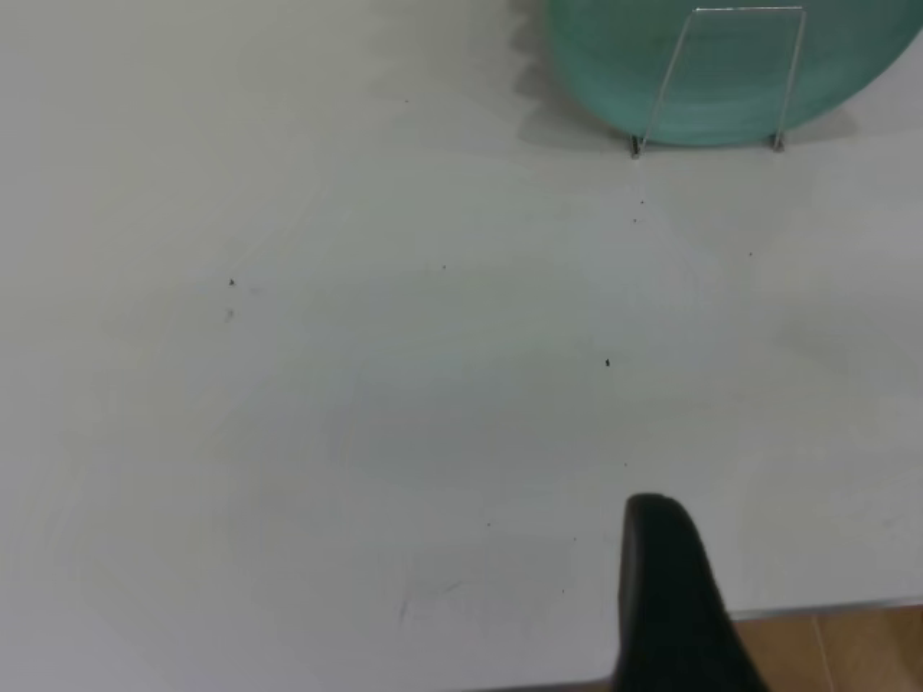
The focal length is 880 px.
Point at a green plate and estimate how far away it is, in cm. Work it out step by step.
Pixel: (606, 59)
Edge pixels: (557, 77), (876, 77)
Size in the image = 876 − 557 = 319 px
Physical size ≈ 17.2 cm
Distance from the camera = focal length × physical size ÷ size in the image = 880 × 17.2 ÷ 319 = 47.4 cm
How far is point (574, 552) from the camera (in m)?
0.433
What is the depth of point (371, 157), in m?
0.543
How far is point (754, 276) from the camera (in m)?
0.497
